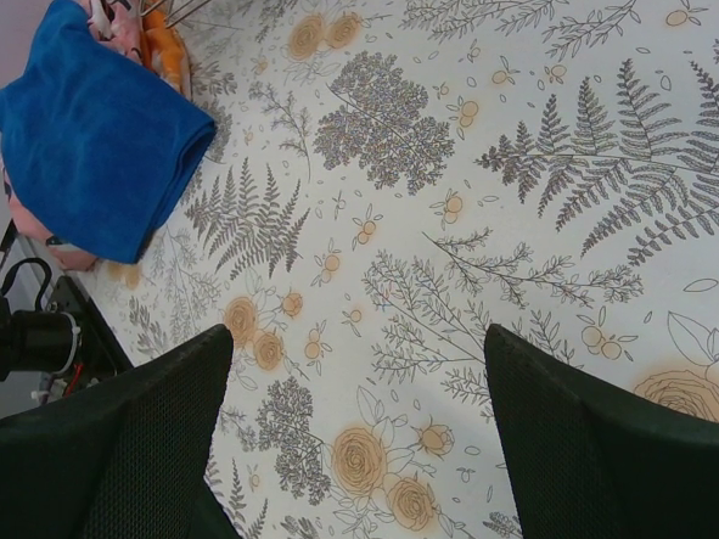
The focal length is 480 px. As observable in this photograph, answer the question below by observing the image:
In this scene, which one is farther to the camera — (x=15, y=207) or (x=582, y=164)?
(x=15, y=207)

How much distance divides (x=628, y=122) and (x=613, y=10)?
65 millimetres

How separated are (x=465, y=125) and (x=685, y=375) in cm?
17.5

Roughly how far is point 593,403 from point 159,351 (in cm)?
41.3

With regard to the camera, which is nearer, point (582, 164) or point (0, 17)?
point (582, 164)

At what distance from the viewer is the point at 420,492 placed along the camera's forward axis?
26.1 cm

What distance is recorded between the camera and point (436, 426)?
263 mm

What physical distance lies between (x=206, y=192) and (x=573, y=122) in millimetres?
311

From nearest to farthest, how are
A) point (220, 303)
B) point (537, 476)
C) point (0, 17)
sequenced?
point (537, 476), point (220, 303), point (0, 17)

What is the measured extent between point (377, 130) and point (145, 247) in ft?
0.922

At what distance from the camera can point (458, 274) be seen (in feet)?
0.894

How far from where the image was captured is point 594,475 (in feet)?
0.256

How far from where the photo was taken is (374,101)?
1.100 ft

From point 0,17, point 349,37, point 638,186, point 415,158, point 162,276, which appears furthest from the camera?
point 0,17

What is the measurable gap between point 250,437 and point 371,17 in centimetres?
32.0

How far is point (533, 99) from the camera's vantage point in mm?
266

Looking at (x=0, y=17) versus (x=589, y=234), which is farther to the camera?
(x=0, y=17)

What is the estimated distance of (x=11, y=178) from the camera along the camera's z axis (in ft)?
1.609

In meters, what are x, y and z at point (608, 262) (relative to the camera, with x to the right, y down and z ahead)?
(0.119, -0.003, 0.227)

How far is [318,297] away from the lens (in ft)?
1.086

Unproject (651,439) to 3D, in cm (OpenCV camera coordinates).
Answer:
(3.9, 2.3, 6.3)

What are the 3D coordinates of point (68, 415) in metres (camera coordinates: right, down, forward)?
(-0.048, 0.024, 0.078)

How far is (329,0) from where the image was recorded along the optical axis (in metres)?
0.384
